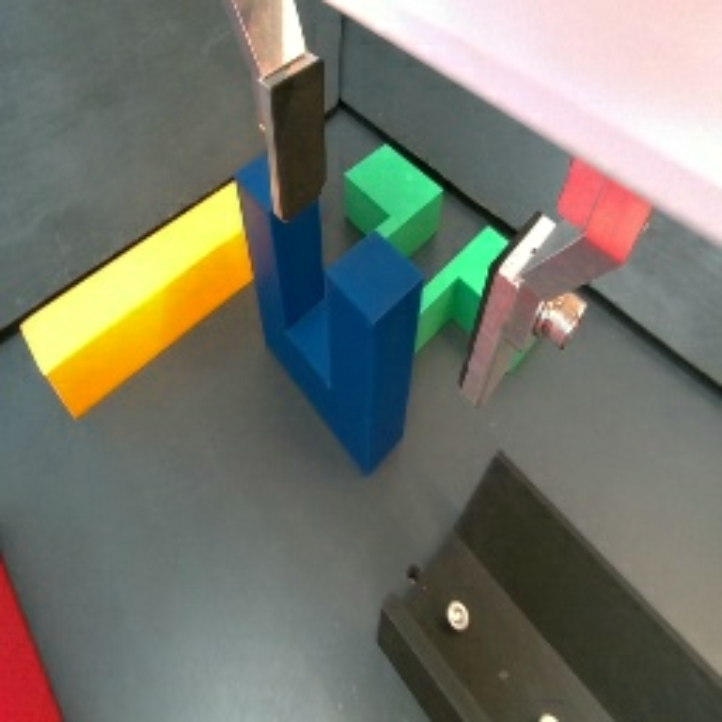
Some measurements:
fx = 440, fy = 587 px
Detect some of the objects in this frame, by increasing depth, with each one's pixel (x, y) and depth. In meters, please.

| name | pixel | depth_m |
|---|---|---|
| red object | [613, 218] | 0.083 |
| blue U-shaped block | [345, 331] | 0.193 |
| black metal bracket | [517, 619] | 0.210 |
| yellow block | [105, 328] | 0.254 |
| green block | [455, 294] | 0.292 |
| green block | [387, 196] | 0.320 |

